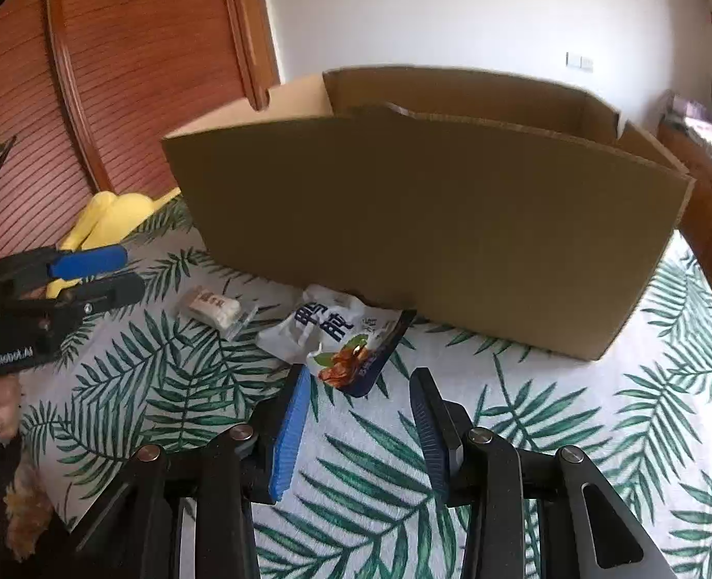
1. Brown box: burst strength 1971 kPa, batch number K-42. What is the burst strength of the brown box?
The brown box has a burst strength of 1971 kPa.
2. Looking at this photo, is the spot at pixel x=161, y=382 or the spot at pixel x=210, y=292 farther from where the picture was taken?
The spot at pixel x=210, y=292.
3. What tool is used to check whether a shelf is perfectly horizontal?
A spirit level
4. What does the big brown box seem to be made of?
The box seems to be made of cardboard.
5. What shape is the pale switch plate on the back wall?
Rectangular
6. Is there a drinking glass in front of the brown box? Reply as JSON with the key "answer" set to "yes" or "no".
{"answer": "no"}
